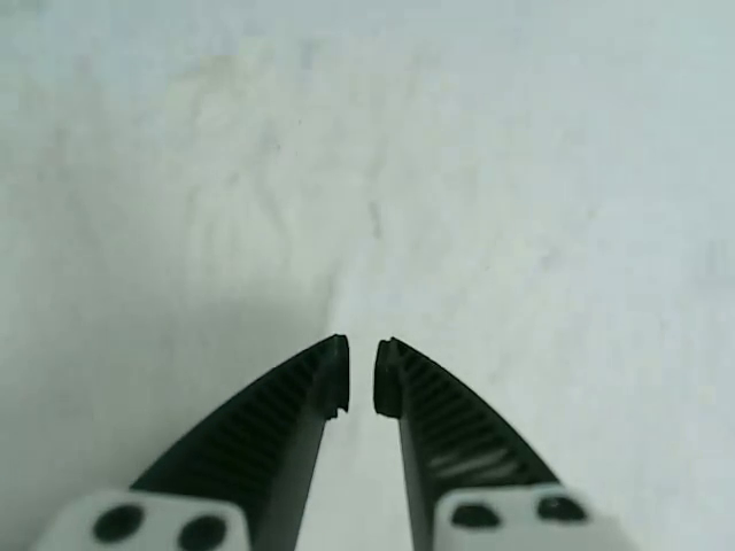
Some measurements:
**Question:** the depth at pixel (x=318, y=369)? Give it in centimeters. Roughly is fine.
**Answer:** Around 12cm

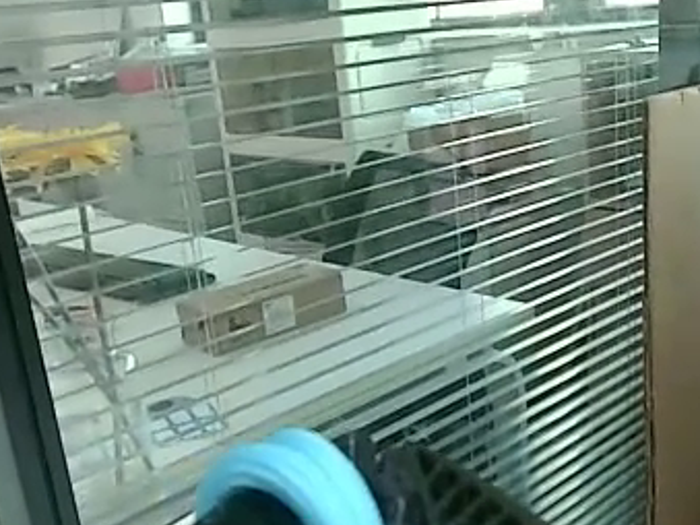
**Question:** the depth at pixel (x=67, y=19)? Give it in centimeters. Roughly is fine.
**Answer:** Around 61cm

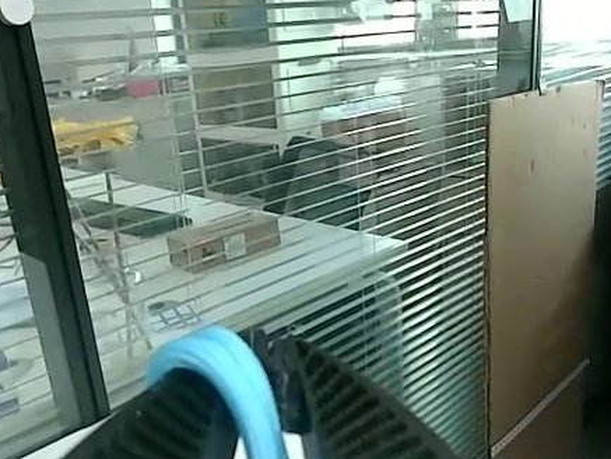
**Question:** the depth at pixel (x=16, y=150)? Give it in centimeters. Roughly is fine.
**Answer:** Around 57cm

